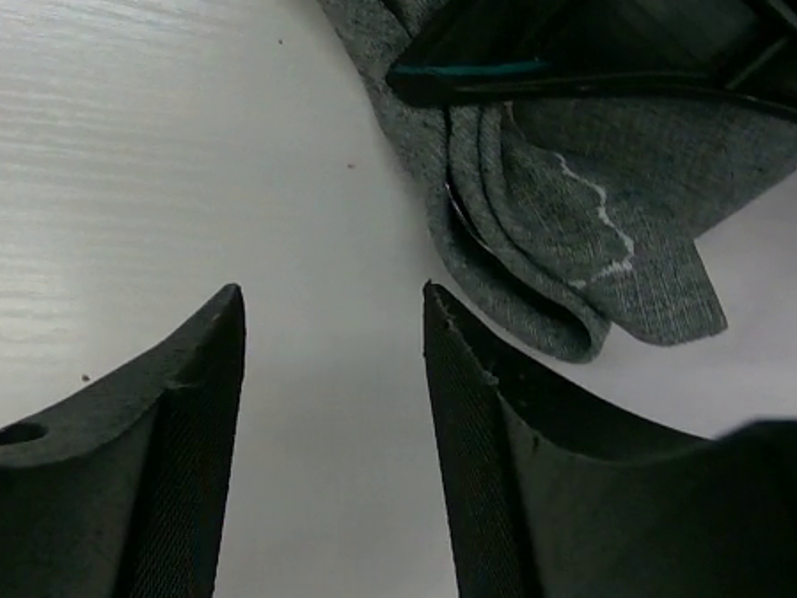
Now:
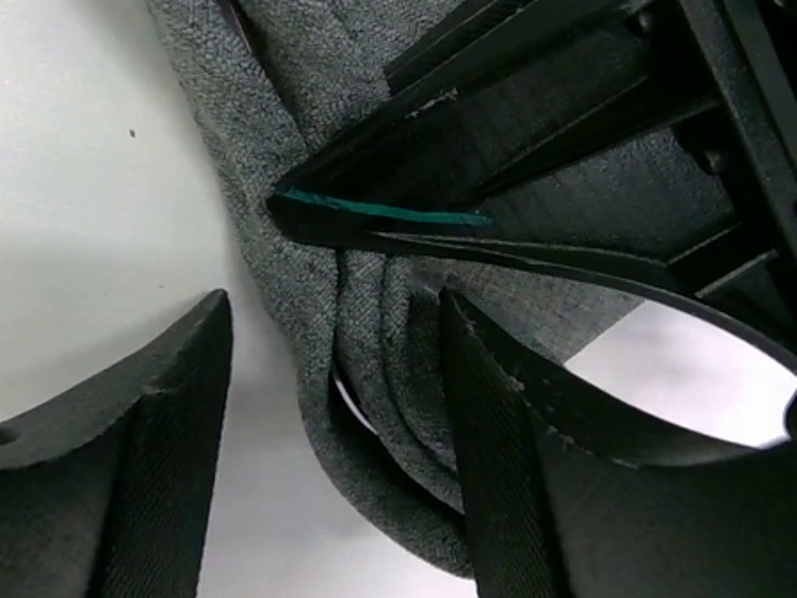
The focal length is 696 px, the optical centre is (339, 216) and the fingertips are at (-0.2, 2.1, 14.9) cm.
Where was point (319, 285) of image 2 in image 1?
[431, 136]
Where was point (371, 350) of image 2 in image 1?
[471, 176]
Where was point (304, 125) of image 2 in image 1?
[404, 20]
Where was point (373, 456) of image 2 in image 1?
[487, 263]
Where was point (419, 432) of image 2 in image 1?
[514, 236]
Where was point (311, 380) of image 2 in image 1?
[432, 205]
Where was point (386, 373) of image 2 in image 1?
[484, 192]
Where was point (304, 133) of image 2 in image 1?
[405, 26]
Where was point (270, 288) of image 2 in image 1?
[399, 145]
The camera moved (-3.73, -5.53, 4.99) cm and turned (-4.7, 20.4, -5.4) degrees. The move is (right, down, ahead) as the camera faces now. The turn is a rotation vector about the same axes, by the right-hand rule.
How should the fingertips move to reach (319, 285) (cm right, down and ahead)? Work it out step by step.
In image 1: (431, 136)
Lens distortion: small
Without the rotation = (431, 136) rotated by (4.7, -20.4, 5.4) degrees = (190, 73)
Shift in y = 73 - 285 = -212 px
Pixels from centre = 73 - 216 = -143 px
Depth = (focal length * move down - pixels from centre * move ahead) / shift = (696 * (-5.53) - (-143) * 4.99) / (-212) = (-3848.88 - (-713.57)) / (-212) = -3135.31 / (-212) = 14.8 cm
Right of the camera = (x - centre x) * depth / focal length = (319 - 339) * 14.8 / 696 = -0.4 cm
Down from the camera = (y - centre y) * depth / focal length = (285 - 216) * 14.8 / 696 = 1.5 cm
From the fingertips = (right, down, depth) - fingertips = (-0.4, 1.5, 14.8) - (-0.2, 2.1, 14.9) = (-0.2, -0.6, -0.1) cm
Between the fingers? yes
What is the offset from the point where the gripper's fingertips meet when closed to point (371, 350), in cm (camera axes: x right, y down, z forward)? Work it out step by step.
In image 1: (471, 176)
Lens distortion: small
Without the rotation = (471, 176) rotated by (4.7, -20.4, 5.4) degrees = (227, 119)
Shift in y = 119 - 350 = -231 px
Pixels from centre = 119 - 216 = -97 px
Depth = (focal length * move down - pixels from centre * move ahead) / shift = (696 * (-5.53) - (-97) * 4.99) / (-231) = (-3848.88 - (-484.03)) / (-231) = -3364.85 / (-231) = 14.6 cm
Right of the camera = (x - centre x) * depth / focal length = (371 - 339) * 14.6 / 696 = 0.7 cm
Down from the camera = (y - centre y) * depth / focal length = (350 - 216) * 14.6 / 696 = 2.8 cm
From the fingertips = (right, down, depth) - fingertips = (0.7, 2.8, 14.6) - (-0.2, 2.1, 14.9) = (0.9, 0.7, -0.3) cm
Between the fingers? yes
